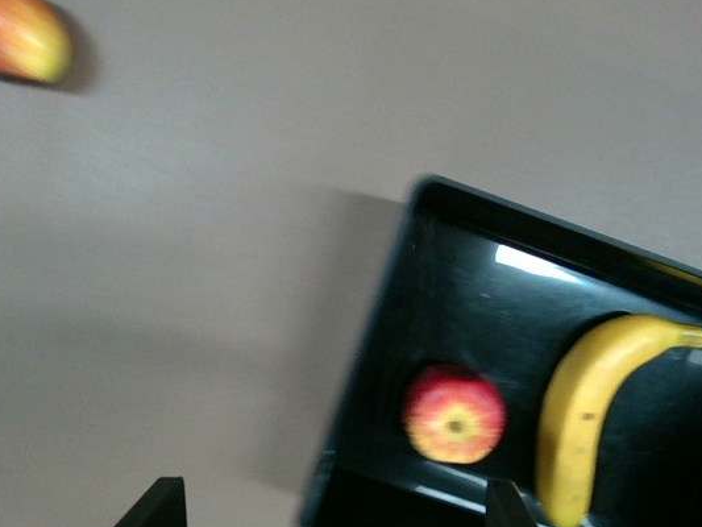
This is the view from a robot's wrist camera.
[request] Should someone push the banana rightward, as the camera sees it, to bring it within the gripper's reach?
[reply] no
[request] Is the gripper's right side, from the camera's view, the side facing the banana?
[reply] yes
